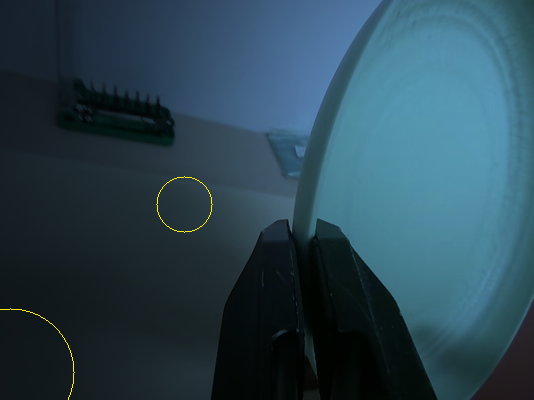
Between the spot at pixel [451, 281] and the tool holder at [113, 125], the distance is 17.7 in.
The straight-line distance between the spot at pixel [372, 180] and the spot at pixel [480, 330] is 5.2 in.
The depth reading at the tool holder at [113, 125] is 18.1 in.
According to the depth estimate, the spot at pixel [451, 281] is 7.0 in from the camera.
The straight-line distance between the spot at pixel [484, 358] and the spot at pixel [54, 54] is 23.9 in.
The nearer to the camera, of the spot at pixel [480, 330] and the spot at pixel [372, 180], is the spot at pixel [372, 180].
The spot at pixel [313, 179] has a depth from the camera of 3.2 in.
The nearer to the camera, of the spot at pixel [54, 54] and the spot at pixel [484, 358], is the spot at pixel [484, 358].
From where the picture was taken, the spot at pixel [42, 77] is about 19.5 in away.
